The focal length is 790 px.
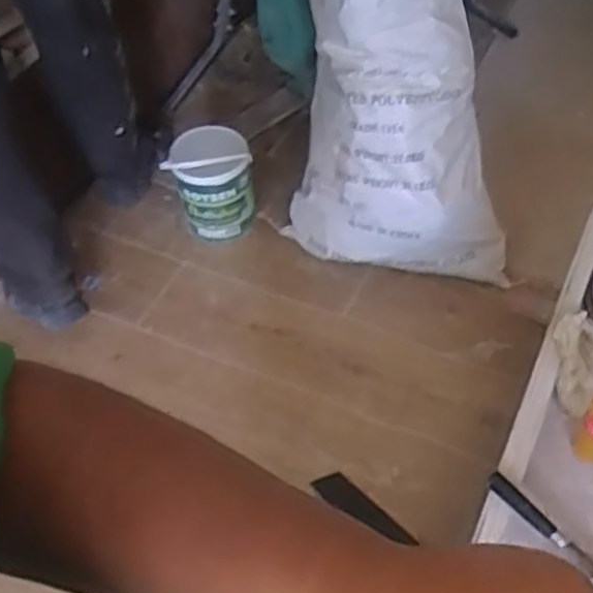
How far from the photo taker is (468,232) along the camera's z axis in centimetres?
164.0

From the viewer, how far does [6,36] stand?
5.531 feet

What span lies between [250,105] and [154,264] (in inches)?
22.52

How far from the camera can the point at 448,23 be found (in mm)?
1464

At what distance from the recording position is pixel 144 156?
6.742 ft

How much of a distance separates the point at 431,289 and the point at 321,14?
1.990 ft

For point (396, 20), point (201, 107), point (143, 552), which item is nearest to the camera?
point (143, 552)

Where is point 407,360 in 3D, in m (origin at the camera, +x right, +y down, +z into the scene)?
(0.232, 0.132, 1.637)

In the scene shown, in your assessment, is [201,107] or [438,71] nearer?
[438,71]

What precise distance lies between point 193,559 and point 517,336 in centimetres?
139.2

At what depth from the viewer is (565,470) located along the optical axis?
1068 mm

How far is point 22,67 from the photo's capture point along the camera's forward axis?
1719 millimetres

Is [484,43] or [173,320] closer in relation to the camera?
[173,320]

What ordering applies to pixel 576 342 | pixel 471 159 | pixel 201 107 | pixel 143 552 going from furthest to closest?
1. pixel 201 107
2. pixel 471 159
3. pixel 576 342
4. pixel 143 552

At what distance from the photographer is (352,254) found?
5.640 feet

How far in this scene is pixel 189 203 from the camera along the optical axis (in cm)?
179.1

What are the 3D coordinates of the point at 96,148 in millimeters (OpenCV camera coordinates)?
(-433, -325, 1798)

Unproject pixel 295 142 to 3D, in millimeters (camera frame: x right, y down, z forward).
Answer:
(1, -390, 2012)

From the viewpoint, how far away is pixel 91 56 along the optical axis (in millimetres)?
1646

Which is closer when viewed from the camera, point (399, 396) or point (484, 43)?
point (399, 396)

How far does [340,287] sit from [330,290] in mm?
24

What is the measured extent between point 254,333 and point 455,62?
0.697 metres

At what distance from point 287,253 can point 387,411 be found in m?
0.437
